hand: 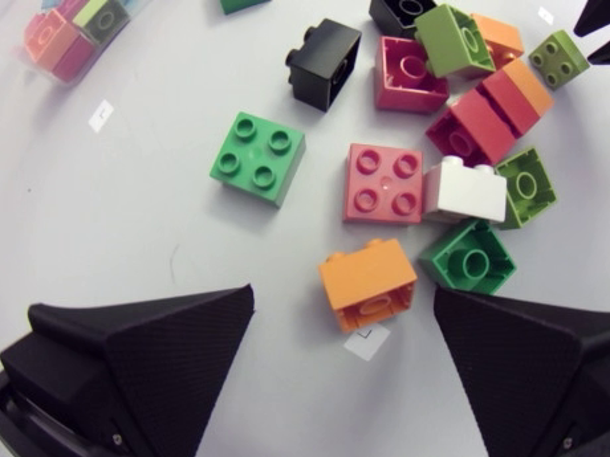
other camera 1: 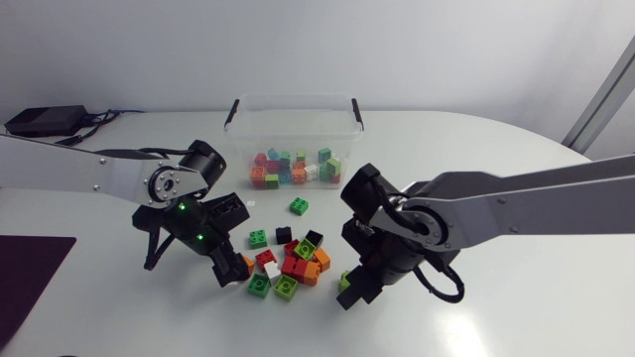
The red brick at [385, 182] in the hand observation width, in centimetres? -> 3.2
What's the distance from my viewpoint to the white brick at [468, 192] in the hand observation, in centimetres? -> 11.2
